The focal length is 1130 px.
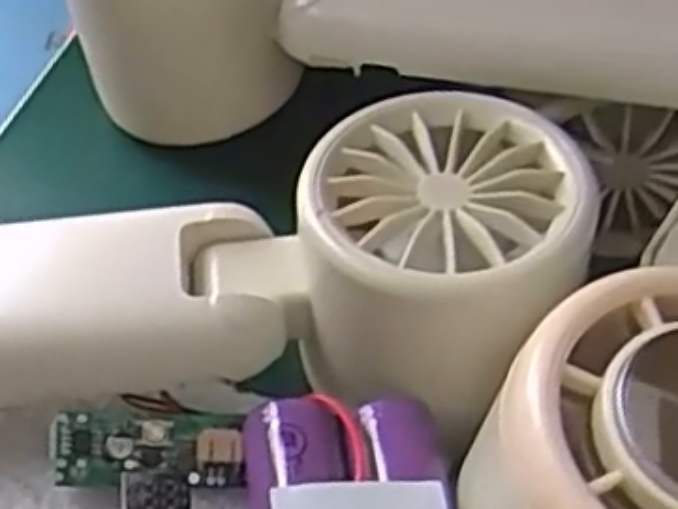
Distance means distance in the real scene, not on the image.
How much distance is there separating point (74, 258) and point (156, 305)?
0.080ft

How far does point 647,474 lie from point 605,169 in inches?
4.52

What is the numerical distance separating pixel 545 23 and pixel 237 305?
9.1cm

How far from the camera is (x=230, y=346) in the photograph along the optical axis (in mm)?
215

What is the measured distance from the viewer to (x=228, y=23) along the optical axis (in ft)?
0.875

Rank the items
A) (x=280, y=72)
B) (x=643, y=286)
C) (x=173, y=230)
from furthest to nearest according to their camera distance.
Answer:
(x=280, y=72), (x=173, y=230), (x=643, y=286)

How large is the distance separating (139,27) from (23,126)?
2.07 inches

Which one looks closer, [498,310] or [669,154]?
[498,310]

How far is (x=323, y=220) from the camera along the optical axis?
21.1cm

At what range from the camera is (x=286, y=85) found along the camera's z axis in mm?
283

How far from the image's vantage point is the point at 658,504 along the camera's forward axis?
167 mm

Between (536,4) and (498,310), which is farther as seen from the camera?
(536,4)

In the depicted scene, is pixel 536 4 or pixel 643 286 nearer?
pixel 643 286

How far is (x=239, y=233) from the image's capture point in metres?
0.232

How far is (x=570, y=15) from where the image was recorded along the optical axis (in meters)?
0.249

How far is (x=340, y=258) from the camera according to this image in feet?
0.675

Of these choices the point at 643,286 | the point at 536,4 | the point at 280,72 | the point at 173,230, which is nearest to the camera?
the point at 643,286

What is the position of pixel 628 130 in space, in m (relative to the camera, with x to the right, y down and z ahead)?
(0.062, -0.027, 0.259)

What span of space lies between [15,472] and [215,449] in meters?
0.040

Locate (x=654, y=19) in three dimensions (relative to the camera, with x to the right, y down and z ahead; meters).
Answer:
(0.063, -0.047, 0.242)

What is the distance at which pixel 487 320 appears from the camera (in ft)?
0.661

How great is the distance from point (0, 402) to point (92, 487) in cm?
2.7

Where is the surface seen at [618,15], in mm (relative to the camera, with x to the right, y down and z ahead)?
(57, -49, 246)
